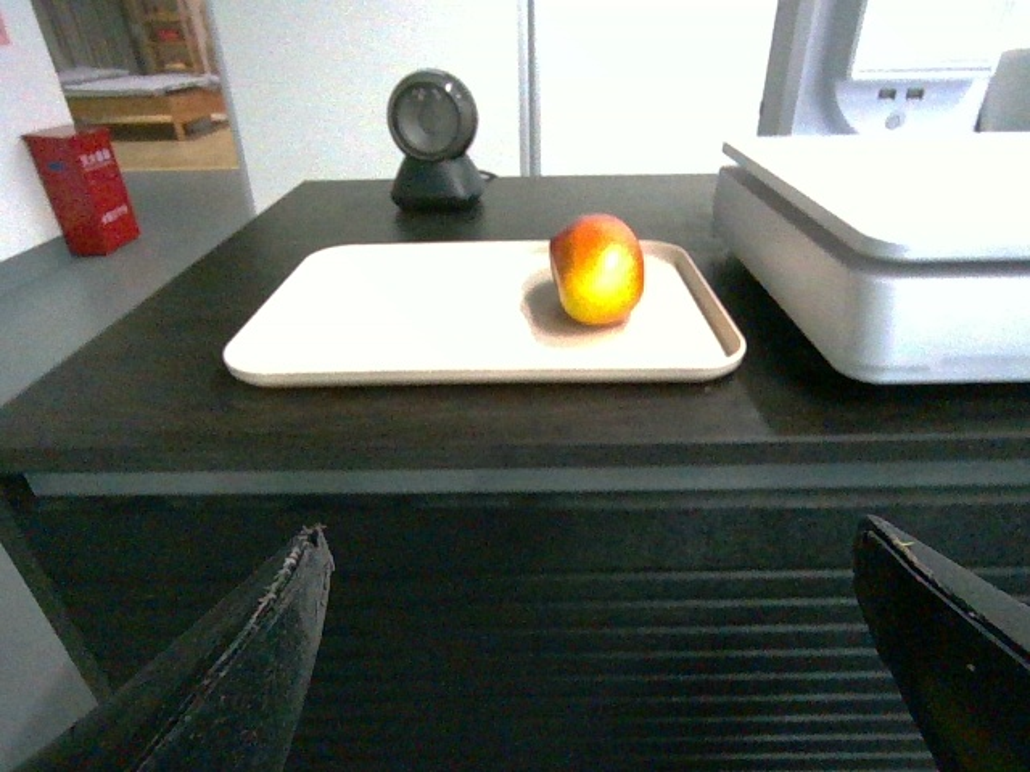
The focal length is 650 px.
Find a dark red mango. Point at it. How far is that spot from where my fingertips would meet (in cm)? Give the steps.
Where the fingertips would meet: pixel (586, 544), depth ~ 10.0 cm
Dark red mango: pixel (597, 271), depth ~ 39.4 cm
Ahead = object depth - fingertip depth = 39.4 - 10.0 = 29.4 cm
Right of the fingertips ~ 3.3 cm
Down from the fingertips ~ -10.1 cm
Total distance = sqrt(ahead**2 + right**2 + down**2) = sqrt(29.4**2 + 3.3**2 + (-10.1)**2) = 31.3 cm
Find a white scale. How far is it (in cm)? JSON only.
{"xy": [877, 258], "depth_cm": 30.0}
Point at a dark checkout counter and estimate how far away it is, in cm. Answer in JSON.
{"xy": [483, 418], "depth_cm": 33.5}
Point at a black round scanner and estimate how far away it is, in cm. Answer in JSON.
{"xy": [435, 137], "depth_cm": 66.6}
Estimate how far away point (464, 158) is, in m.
0.697
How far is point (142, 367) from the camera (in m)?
0.390
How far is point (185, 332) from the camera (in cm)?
43.5
